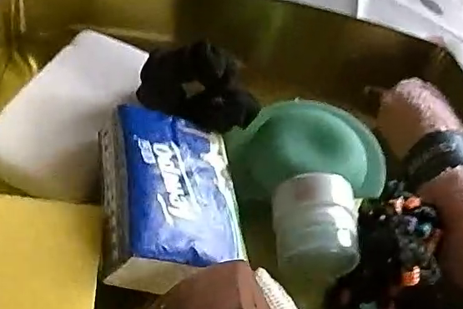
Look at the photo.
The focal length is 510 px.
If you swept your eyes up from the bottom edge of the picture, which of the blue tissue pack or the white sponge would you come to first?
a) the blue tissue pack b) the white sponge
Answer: a
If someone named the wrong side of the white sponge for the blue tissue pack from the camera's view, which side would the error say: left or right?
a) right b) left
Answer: b
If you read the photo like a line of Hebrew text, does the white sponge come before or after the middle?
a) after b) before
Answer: a
